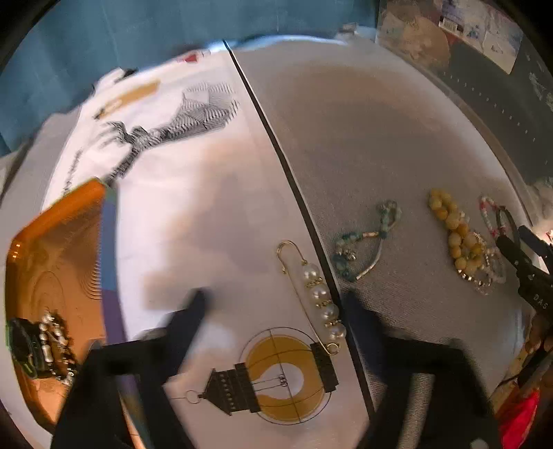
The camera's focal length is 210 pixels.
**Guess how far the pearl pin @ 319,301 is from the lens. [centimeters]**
12.1 centimeters

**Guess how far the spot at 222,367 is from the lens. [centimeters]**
10.5 centimeters

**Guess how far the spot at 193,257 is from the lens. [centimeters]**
13.2 centimeters

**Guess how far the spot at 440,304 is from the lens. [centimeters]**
11.6 centimeters

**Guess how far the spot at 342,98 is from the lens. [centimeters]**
20.3 centimeters

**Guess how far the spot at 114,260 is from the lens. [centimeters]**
12.8 centimeters

